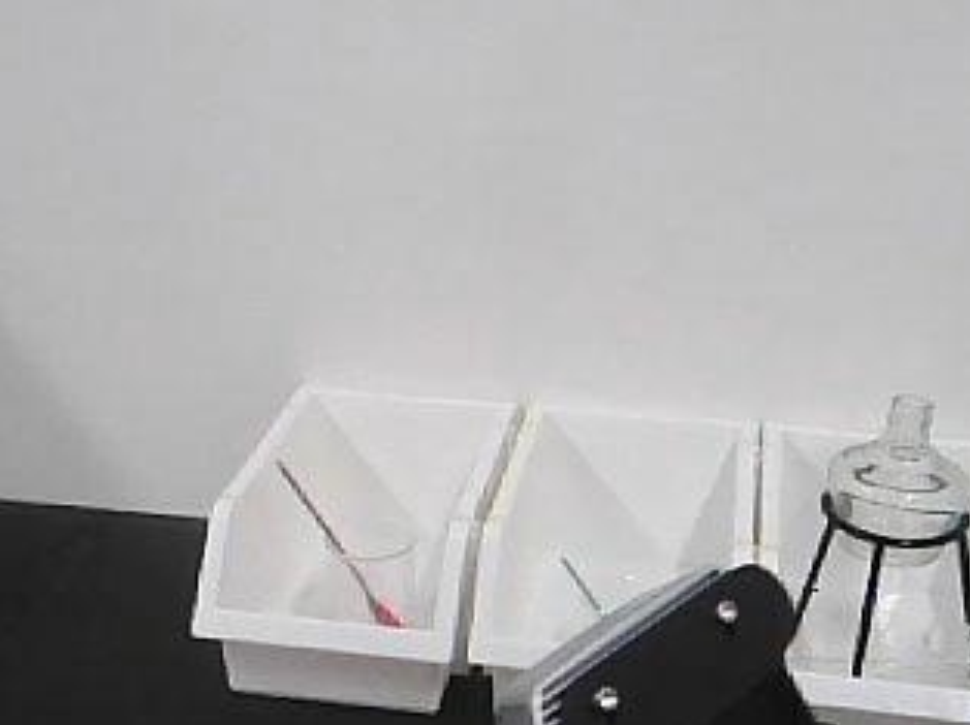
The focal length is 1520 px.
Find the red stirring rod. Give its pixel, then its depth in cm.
(382, 615), 99.4 cm
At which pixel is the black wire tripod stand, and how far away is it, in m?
(959, 531), 0.953 m
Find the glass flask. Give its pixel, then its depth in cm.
(897, 497), 84.7 cm
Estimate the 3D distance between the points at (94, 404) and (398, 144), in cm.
30.0
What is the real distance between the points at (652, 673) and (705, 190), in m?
0.64
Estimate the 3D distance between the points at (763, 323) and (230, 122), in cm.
37.1
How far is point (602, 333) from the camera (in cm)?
100.8
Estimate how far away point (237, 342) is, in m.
1.06
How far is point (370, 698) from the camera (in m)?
0.90
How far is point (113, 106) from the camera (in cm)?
101.0
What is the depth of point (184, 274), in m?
1.05
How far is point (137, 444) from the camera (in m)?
1.11
